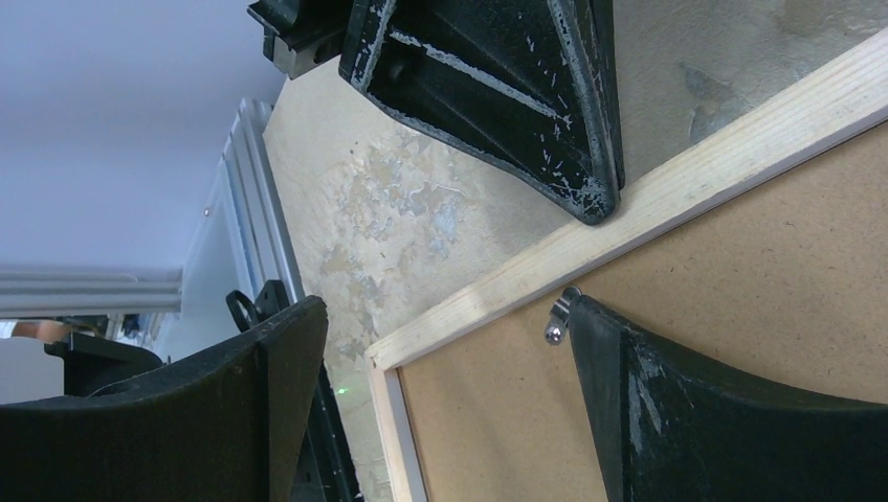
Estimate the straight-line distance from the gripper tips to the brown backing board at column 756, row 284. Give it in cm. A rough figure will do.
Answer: 9 cm
